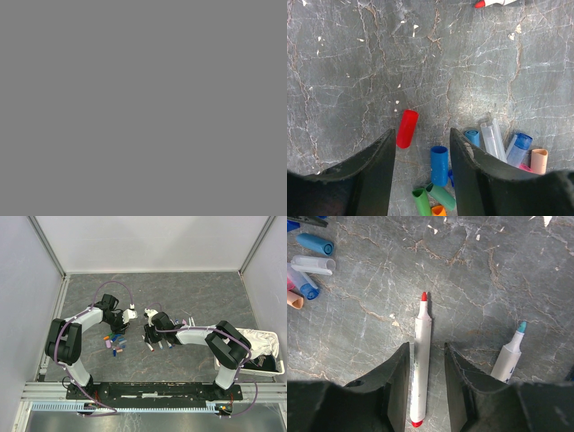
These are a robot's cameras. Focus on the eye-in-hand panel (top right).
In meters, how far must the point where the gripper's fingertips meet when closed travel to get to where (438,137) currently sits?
0.03

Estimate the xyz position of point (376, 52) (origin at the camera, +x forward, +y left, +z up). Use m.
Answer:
(0.151, 0.043, 0.044)

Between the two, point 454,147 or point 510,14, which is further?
point 510,14

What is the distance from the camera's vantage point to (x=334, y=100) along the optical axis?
0.525 feet

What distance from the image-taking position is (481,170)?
73 mm

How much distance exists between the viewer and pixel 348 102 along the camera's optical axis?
0.527 feet

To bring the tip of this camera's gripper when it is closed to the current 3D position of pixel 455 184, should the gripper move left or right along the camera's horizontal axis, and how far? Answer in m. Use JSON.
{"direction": "right", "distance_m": 0.022}

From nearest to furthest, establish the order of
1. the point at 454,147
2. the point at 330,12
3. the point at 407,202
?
the point at 454,147, the point at 330,12, the point at 407,202

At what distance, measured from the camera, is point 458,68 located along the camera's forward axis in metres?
0.16

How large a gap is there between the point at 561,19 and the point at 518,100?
0.224 feet

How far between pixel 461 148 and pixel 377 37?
105mm

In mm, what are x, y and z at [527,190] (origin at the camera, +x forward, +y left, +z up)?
(43, -21, -18)

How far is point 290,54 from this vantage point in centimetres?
14.9

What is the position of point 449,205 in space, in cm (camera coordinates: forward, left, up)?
(17.9, -1.8, -9.1)

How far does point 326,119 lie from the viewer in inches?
6.46

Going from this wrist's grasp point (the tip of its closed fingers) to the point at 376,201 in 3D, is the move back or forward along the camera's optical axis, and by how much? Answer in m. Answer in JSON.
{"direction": "back", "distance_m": 0.062}

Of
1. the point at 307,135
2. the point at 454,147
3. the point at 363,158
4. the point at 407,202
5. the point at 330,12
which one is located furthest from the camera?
the point at 407,202

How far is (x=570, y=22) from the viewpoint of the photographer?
0.15m

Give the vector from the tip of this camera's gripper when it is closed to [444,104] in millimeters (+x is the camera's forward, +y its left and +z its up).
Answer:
(14, -18, 22)

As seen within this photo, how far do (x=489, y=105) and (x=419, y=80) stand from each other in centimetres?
6.2

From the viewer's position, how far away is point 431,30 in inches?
5.82

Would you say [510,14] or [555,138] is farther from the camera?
[555,138]

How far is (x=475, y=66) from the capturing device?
0.512ft

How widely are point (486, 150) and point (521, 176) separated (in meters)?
0.11

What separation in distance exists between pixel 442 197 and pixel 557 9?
179 millimetres

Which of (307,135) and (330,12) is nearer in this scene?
(330,12)

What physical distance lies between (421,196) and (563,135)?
0.14 m
